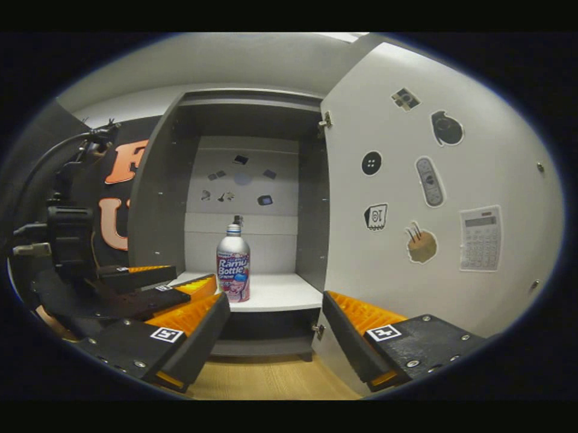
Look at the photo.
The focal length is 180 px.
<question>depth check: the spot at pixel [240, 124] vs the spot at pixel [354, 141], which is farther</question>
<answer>The spot at pixel [240, 124] is the farther one.</answer>
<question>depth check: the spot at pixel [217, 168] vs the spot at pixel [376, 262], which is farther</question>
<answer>The spot at pixel [217, 168] is the farther one.</answer>
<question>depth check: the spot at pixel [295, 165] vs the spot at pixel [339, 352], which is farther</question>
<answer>The spot at pixel [295, 165] is the farther one.</answer>
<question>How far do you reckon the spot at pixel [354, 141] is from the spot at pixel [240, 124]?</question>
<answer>Around 42.5 centimeters.</answer>
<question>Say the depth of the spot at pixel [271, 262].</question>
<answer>Its depth is about 65.0 centimeters.</answer>
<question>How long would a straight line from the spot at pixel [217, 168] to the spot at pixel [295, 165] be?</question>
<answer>The distance is about 30.2 centimeters.</answer>
